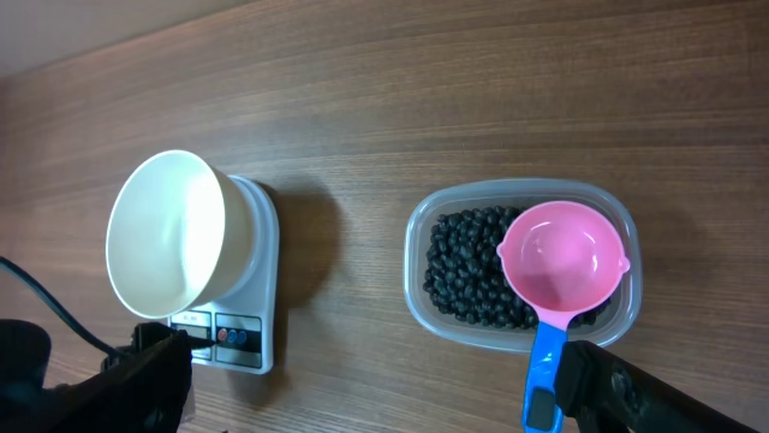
Operator check: the scoop at pixel 559,250 left or right of TCP?
Hmm, right.
Check whether the bowl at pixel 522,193 sits less than 50 cm away from the jaw tips. Reply YES or NO.
YES.
Operator check: the white scale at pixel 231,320 left or right of TCP?
Going by the photo, left.
How far ahead along the tool axis is the white scale from the TCP, in centimetres?
Looks like 27.2 cm.
Is the scoop at pixel 559,250 still farther away than 10 cm along the line the tool tip is pointing? Reply YES or NO.
YES.
